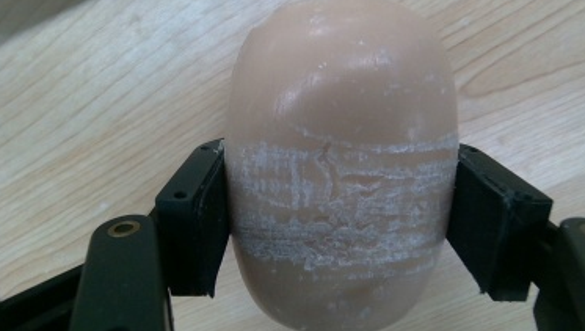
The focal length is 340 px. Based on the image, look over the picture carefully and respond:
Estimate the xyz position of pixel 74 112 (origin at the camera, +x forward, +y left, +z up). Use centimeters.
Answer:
(12.1, 7.7, 1.9)

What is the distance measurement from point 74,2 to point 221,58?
50 mm

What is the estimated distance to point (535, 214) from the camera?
6.7cm

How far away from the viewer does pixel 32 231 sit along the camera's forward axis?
0.135 metres

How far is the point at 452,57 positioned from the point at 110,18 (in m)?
0.113

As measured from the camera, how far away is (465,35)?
0.355ft

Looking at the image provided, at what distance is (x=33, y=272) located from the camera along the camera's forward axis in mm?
141

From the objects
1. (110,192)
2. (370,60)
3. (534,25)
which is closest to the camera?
(370,60)

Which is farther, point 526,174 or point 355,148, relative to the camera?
point 526,174

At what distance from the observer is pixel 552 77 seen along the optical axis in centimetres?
11.1

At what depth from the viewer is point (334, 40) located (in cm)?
6.9

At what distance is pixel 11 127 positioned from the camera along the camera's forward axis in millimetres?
123

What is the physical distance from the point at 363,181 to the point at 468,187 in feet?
0.091

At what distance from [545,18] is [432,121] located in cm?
7.1

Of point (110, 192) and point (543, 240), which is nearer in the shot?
point (543, 240)

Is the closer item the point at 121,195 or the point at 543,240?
the point at 543,240

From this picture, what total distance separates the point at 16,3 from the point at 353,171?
4.82 inches

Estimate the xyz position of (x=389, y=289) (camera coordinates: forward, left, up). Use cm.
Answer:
(8.0, -2.3, -2.9)

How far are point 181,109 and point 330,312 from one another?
0.268 ft

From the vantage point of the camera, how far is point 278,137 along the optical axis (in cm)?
7.2

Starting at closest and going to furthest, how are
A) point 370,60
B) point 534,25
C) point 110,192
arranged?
point 370,60
point 534,25
point 110,192

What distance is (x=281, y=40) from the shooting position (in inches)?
2.86

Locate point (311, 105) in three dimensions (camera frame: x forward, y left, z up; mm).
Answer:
(69, -4, 12)
